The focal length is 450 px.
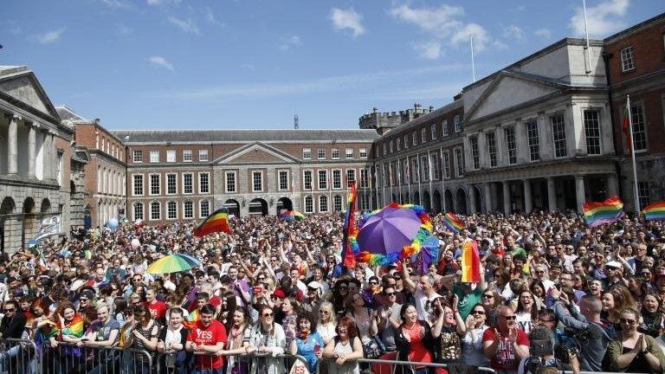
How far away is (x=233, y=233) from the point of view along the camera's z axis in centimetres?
2828

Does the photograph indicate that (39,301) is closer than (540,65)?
Yes

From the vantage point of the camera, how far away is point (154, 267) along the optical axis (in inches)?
366

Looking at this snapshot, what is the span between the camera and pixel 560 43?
103 feet

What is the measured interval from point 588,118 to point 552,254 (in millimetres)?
23474

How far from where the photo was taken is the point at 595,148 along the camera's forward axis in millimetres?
30250

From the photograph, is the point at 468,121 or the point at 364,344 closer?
the point at 364,344

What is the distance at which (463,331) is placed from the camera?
572 centimetres

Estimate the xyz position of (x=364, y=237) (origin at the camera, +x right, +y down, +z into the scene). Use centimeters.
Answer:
(60, 97, 853)

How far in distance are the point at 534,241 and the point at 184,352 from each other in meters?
11.4

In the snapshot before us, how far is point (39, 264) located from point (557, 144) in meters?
31.1

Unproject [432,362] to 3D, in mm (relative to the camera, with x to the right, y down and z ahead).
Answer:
(1248, 2188, 5574)

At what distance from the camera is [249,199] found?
6425 centimetres

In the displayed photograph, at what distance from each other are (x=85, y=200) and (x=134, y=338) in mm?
41362

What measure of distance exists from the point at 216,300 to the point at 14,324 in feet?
10.4

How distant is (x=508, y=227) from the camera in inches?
679

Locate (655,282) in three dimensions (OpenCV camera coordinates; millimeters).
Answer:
(5432, 1607, 7504)

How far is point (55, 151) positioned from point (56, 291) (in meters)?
27.3

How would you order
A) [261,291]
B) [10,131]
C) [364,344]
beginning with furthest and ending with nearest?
1. [10,131]
2. [261,291]
3. [364,344]

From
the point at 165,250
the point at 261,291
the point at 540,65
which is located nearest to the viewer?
the point at 261,291

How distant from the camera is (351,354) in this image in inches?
212

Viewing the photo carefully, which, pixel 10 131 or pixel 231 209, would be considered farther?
pixel 231 209

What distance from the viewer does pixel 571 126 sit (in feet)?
98.4
